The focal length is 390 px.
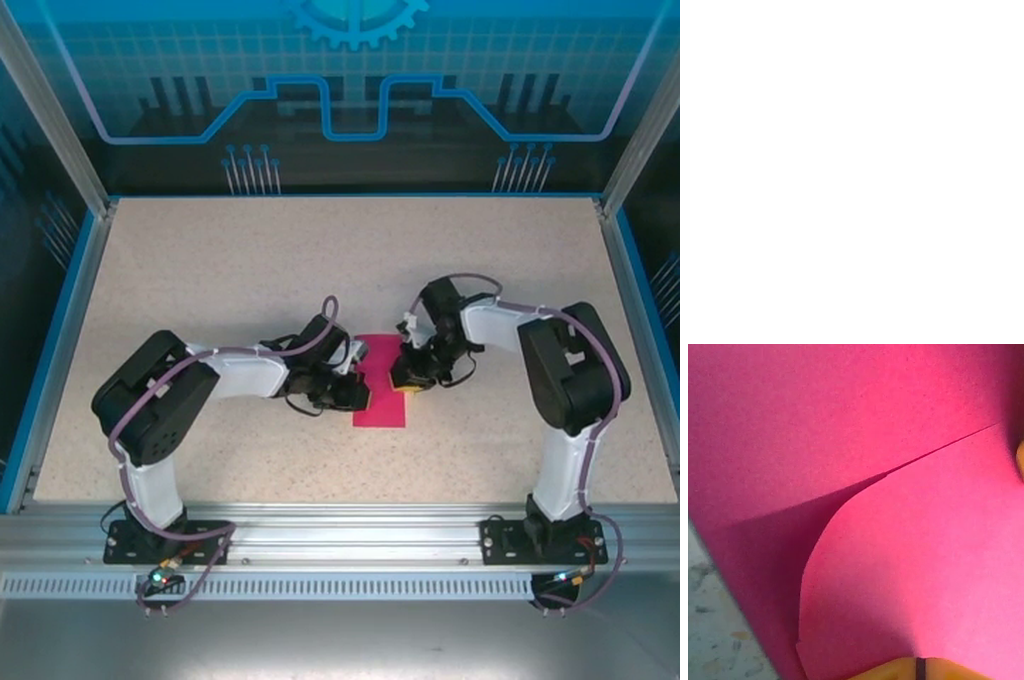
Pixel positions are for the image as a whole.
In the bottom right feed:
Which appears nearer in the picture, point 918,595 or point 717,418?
point 717,418

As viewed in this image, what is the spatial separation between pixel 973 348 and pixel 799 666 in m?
0.078

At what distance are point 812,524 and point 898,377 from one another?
0.034 metres

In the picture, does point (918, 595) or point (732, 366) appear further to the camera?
point (918, 595)

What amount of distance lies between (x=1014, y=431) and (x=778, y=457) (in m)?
0.061

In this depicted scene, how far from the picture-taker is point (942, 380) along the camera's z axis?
0.281 feet

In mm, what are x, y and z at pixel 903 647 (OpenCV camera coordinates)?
(11, 31, 89)

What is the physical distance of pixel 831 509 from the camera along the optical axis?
7.7 centimetres

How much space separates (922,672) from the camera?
0.077 m

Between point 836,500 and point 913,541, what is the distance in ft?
0.068

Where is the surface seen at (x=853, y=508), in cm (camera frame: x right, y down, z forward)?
(0.0, -0.1, 7.9)

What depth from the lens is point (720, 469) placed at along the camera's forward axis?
0.067 meters

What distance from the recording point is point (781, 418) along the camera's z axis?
2.79 inches

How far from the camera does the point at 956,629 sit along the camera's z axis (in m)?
0.096

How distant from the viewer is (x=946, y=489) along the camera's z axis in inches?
3.52

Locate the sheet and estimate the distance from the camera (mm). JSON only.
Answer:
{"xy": [845, 394], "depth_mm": 76}

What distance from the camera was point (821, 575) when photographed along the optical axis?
77mm
